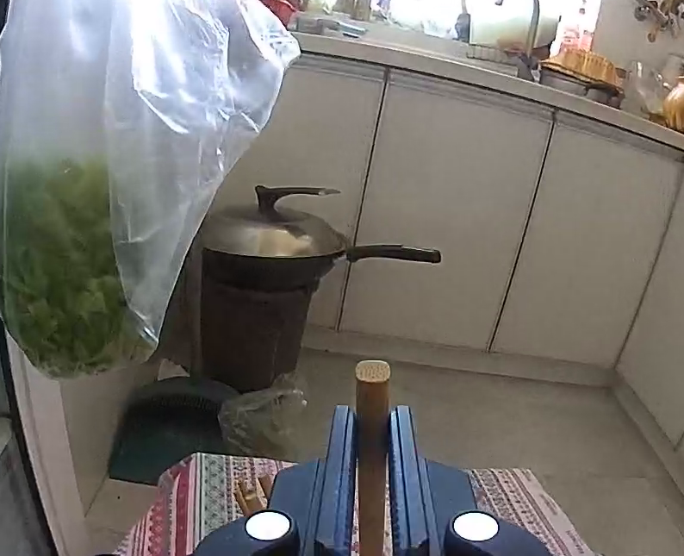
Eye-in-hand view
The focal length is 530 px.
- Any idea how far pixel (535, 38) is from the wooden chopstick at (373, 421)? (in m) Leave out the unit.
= 1.6
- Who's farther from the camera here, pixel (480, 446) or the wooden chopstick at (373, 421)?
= pixel (480, 446)
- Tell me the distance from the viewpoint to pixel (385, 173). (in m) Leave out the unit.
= 1.2
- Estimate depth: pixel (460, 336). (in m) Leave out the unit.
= 1.4
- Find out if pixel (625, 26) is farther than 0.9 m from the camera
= yes
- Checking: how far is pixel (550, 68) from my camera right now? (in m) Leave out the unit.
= 1.3
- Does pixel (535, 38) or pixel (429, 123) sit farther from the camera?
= pixel (535, 38)
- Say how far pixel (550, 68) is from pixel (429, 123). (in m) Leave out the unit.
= 0.5
